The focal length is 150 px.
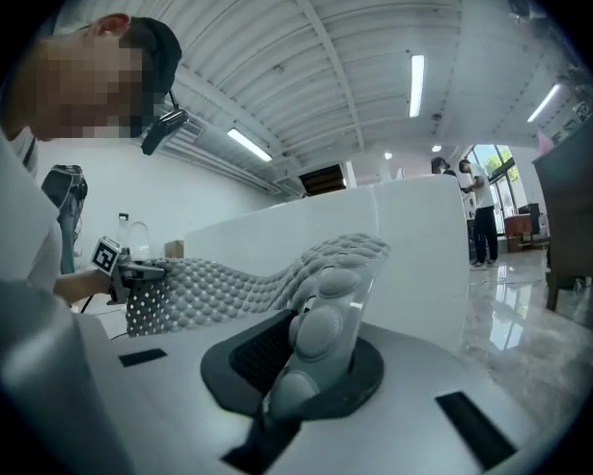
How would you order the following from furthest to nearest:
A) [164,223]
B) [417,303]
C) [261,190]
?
[261,190]
[164,223]
[417,303]

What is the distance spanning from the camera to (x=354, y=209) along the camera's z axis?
37.4 centimetres

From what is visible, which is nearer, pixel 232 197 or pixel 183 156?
pixel 183 156

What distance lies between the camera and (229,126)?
87.45 inches

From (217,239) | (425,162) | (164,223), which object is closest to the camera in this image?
(217,239)

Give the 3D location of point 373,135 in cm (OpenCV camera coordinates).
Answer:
(165.9, -221.0, 258.2)

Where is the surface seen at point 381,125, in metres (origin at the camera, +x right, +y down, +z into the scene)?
(1.705, -2.253, 2.253)

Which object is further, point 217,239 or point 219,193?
point 219,193

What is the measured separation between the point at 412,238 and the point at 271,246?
1.454 ft

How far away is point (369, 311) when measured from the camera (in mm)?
348

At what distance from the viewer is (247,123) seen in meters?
2.092

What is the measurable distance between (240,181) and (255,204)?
0.771 metres

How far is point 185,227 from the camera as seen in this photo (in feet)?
8.242

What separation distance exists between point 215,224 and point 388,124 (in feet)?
11.372

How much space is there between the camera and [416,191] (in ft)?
0.943

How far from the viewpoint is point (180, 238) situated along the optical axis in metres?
2.402

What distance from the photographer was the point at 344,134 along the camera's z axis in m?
2.640

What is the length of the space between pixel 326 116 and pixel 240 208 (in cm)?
288.2

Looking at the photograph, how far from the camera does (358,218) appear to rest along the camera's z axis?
0.368 m

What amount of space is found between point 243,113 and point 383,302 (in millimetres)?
2984

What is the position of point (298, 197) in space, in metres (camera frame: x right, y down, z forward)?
(0.083, -1.397, 5.000)

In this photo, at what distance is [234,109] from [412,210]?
2.798 meters

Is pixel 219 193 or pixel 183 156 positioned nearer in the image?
pixel 183 156
